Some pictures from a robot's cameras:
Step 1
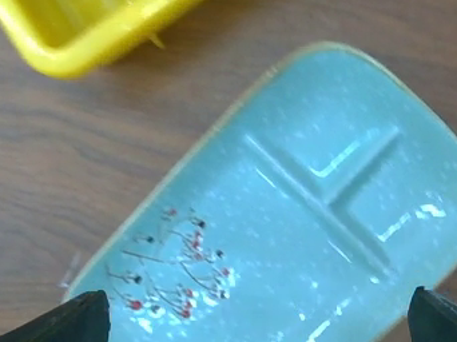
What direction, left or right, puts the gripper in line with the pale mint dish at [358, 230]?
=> right
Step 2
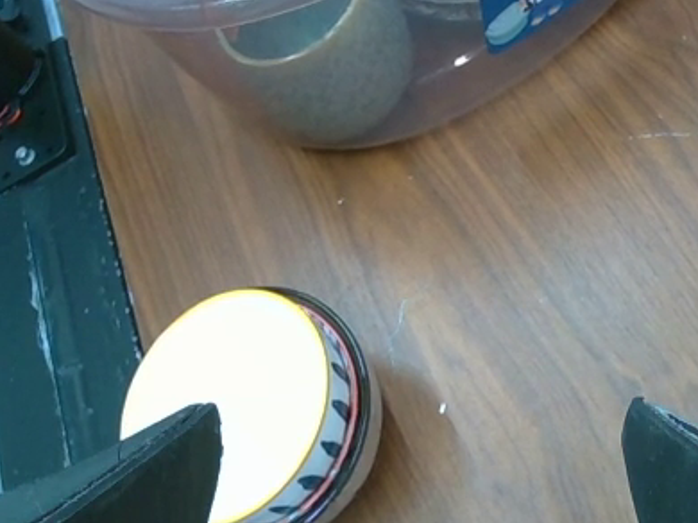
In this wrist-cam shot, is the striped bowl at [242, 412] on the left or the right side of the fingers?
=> left
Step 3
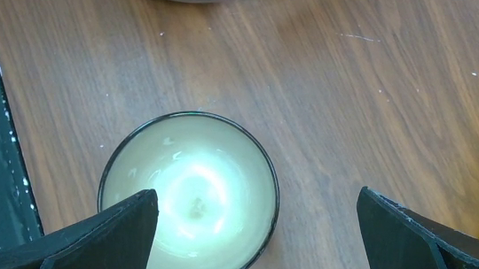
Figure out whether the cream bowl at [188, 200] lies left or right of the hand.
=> left
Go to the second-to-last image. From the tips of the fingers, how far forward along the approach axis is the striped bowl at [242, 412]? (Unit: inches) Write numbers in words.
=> four inches
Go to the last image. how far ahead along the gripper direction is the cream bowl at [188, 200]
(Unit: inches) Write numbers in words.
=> three inches
